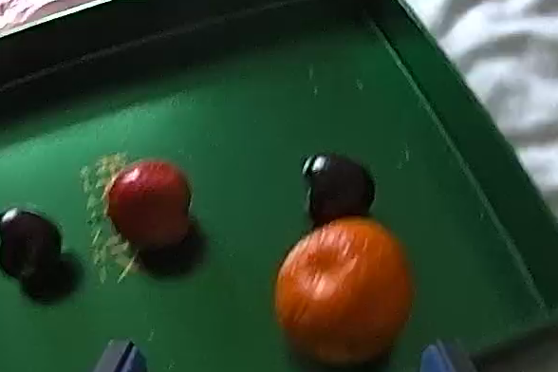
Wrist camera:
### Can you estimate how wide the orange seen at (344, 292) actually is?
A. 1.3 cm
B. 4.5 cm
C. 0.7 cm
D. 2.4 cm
B.

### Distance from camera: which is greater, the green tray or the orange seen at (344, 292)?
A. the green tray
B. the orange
A.

